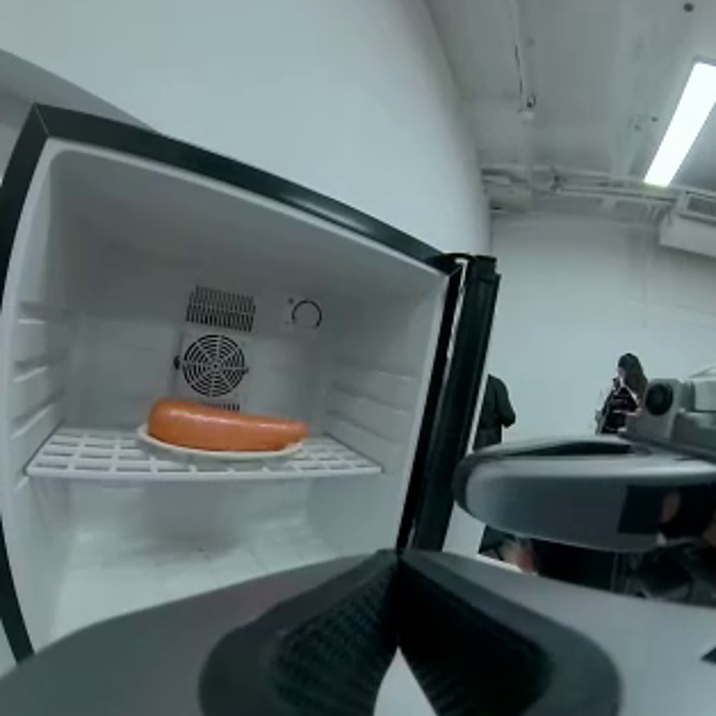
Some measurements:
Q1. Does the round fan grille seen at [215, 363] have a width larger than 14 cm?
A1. no

